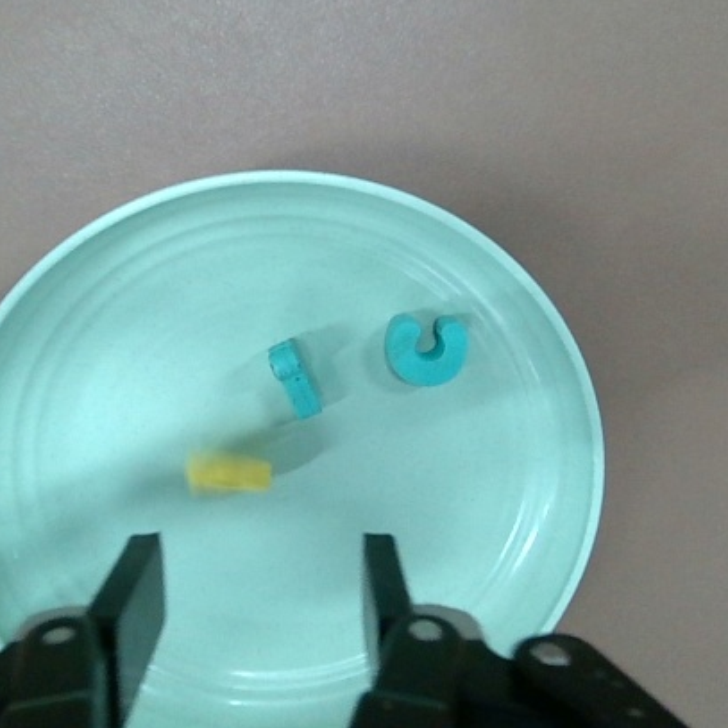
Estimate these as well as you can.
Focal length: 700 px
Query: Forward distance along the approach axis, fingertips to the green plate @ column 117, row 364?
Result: 2.1 in.
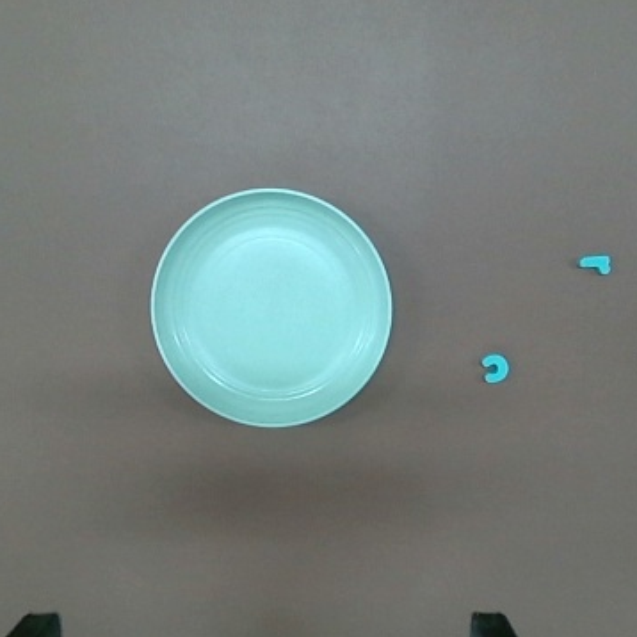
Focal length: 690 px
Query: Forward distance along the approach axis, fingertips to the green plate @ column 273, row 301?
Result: 16.9 in.
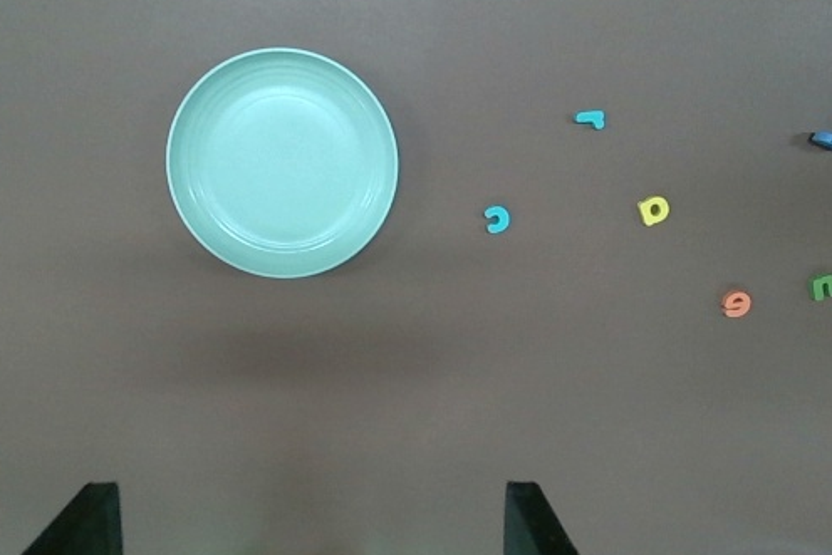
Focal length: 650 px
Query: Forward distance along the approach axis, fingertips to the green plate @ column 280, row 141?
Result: 16.5 in.
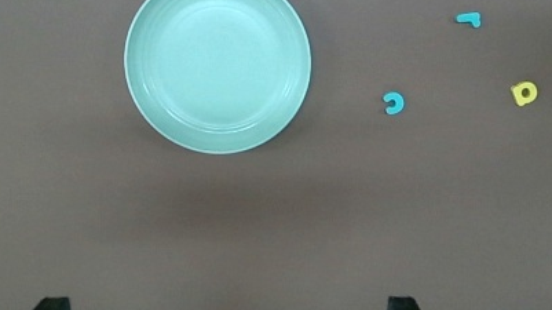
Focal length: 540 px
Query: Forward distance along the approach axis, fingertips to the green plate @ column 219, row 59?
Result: 16.9 in.
